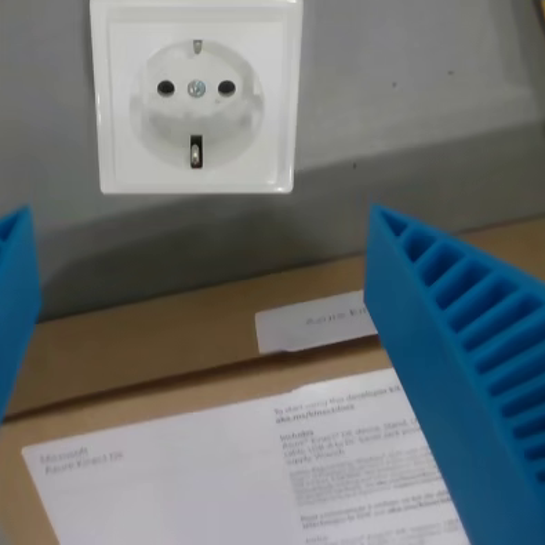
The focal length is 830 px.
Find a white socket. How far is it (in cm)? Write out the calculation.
Position in the image: (195, 42)
Edge pixels: (95, 79), (298, 79)
Apparent size = 298 - 95 = 203 px
Actual size ≈ 5.9 cm
Distance from the camera = focal length · actual size / apparent size = 830 · 5.9 / 203 = 24.1 cm
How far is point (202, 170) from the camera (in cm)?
25.6
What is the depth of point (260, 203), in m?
0.315
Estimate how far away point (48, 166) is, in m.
0.307
